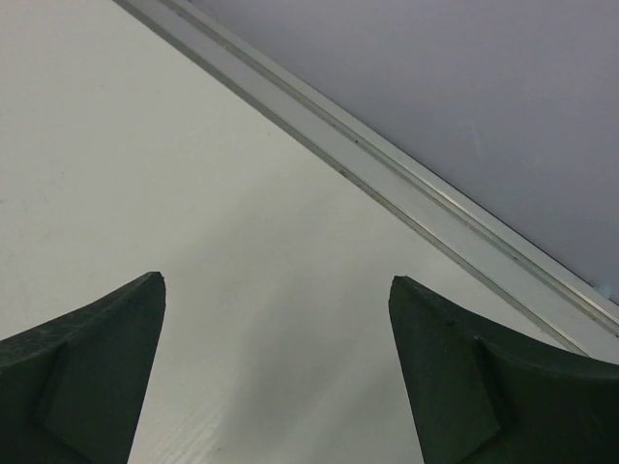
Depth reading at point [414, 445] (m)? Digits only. 0.225
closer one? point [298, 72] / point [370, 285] point [370, 285]
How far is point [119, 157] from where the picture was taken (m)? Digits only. 0.303
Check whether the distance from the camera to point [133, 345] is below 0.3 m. yes
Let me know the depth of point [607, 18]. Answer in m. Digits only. 0.190
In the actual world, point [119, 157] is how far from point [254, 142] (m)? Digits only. 0.101
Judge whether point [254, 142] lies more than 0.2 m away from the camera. yes
